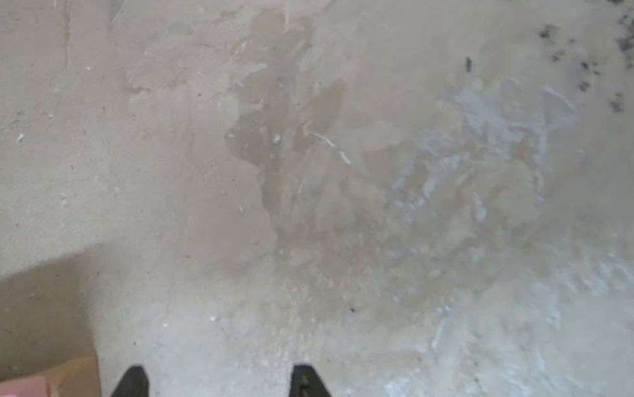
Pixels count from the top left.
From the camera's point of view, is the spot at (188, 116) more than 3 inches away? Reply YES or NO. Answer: YES.
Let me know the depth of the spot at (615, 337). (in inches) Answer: 6.6 inches.
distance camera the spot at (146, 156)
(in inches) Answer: 6.3 inches.
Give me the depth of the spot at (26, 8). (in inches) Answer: 6.2 inches.
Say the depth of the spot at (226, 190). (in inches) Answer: 6.4 inches.
